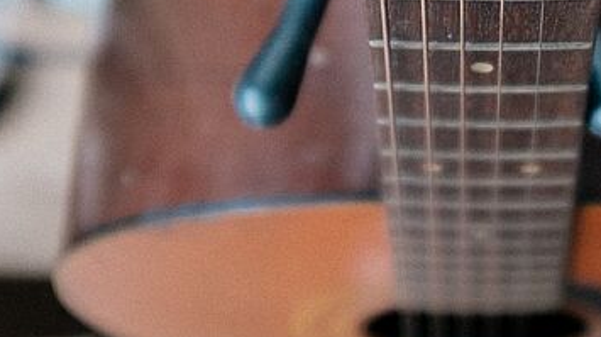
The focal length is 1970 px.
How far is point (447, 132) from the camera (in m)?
0.681
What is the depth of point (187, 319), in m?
0.803
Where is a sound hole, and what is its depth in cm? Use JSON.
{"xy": [474, 331], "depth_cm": 84.2}
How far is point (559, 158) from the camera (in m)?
0.691
